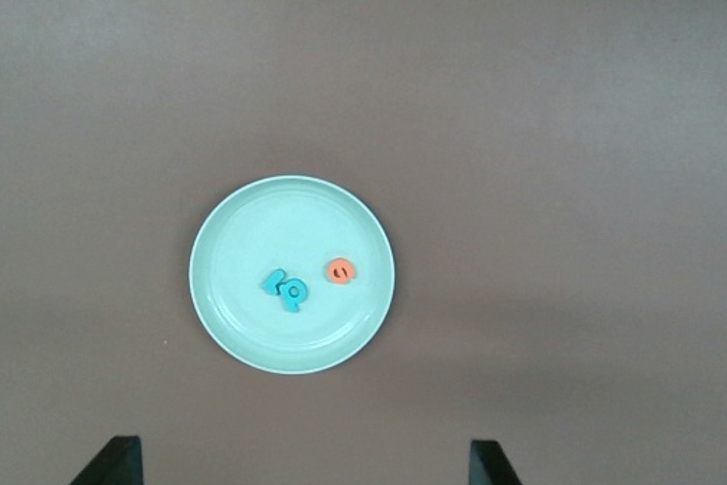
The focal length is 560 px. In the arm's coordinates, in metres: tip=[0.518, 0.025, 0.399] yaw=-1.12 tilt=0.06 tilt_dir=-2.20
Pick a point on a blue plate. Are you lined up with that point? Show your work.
Blue plate: pixel (291, 225)
Going straight down, the gripper lands at: (321, 243)
Offset right in the picture ≈ -0.029 m
Offset up in the picture ≈ 0.018 m
Picture right, in the arm's axes = (cos(yaw), sin(yaw)) = (cos(-1.12), sin(-1.12)) = (0.436, -0.900)
Picture up, in the arm's axes = (-sin(yaw), cos(yaw)) = (0.900, 0.436)
Move = offset right × picture right + offset up × picture up = -0.029 × (0.436, -0.900) + 0.018 × (0.900, 0.436) = (0.004, 0.034) m
New position = tip + move = (0.518, 0.025) + (0.004, 0.034) = (0.522, 0.059) m
Length of the move = √(0.004² + 0.034²) = 0.034 m
Lined up (within 0.02 m)? 0.034 ≥ 0.02, so no
